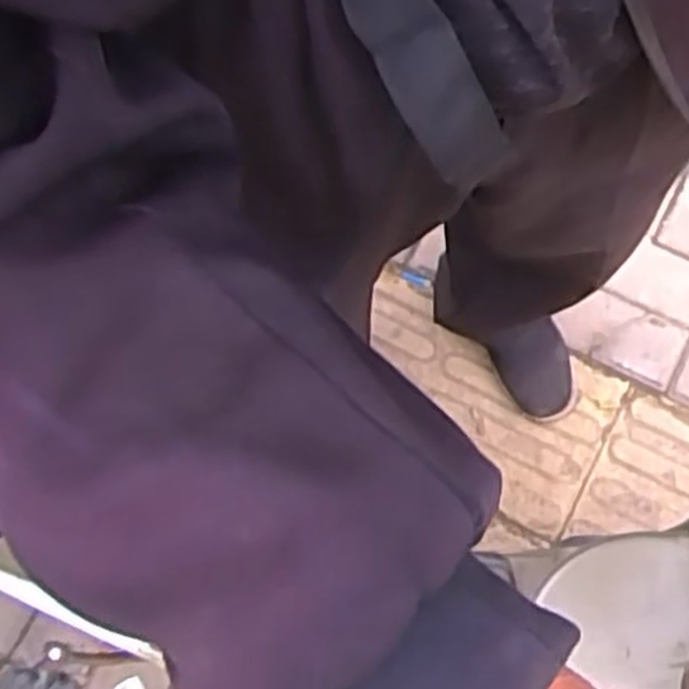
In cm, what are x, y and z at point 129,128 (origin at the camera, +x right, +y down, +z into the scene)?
(-5.5, -5.6, 24.6)

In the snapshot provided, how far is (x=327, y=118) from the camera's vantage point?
386 millimetres

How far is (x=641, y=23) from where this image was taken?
365mm

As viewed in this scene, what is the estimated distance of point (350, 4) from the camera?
1.100 ft

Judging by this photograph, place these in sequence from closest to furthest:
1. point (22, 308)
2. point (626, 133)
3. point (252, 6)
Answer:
point (22, 308), point (252, 6), point (626, 133)

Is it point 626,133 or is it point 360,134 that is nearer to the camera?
point 360,134

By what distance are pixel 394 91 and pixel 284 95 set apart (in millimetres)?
50

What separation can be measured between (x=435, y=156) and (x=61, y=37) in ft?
0.60

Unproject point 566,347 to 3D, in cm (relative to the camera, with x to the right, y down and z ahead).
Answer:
(30.8, 0.4, 126.2)

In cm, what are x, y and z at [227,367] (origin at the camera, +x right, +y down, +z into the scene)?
(-2.9, 0.6, 23.4)

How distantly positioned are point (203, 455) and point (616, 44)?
0.860 feet

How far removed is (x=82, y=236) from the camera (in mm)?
239

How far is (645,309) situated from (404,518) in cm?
115.7

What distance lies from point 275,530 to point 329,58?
8.34 inches

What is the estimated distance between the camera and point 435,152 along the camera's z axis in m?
0.38

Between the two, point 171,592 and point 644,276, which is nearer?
point 171,592

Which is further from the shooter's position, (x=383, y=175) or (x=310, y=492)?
(x=383, y=175)

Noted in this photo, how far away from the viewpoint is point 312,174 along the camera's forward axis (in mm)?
418

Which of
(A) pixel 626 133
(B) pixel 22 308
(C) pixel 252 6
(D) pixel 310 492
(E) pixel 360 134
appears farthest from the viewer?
(A) pixel 626 133

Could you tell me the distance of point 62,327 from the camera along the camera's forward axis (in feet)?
0.77

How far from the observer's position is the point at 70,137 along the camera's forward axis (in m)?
0.23

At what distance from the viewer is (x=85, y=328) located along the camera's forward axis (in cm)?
23.5

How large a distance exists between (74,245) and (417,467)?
102 mm
